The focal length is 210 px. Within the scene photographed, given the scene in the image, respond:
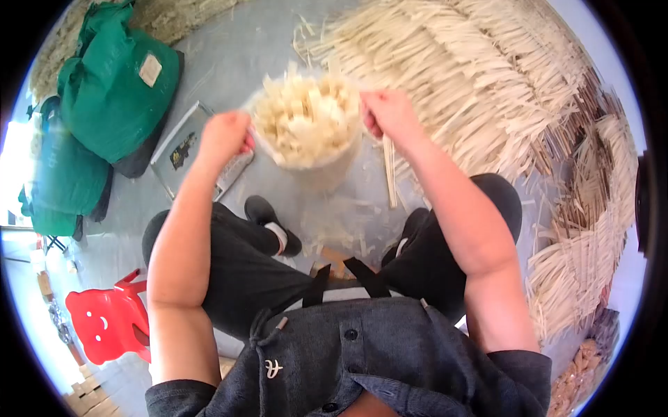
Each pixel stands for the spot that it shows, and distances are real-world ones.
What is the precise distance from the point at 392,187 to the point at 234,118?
1.897ft

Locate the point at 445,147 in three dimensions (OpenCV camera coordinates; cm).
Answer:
(43.6, -21.0, 68.0)

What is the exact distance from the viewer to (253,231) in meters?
0.51

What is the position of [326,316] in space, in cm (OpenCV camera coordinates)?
(-0.1, 12.6, 21.8)

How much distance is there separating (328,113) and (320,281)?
0.954 ft

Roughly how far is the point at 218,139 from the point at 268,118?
14.0 cm

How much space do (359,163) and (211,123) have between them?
542 mm

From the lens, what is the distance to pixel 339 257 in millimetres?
694

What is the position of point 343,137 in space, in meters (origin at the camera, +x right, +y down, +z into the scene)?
(0.026, -0.106, 0.325)

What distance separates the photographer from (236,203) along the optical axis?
2.391 ft

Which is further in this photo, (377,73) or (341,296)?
(377,73)

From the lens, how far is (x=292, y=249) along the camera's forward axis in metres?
0.66

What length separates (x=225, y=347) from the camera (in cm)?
26.0

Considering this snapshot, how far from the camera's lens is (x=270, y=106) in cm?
35.2

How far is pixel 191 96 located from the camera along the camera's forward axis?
712 millimetres

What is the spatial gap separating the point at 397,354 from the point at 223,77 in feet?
3.59

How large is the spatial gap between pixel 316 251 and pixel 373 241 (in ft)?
0.64

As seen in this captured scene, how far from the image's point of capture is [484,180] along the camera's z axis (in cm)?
30.1

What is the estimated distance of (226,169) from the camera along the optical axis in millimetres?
683
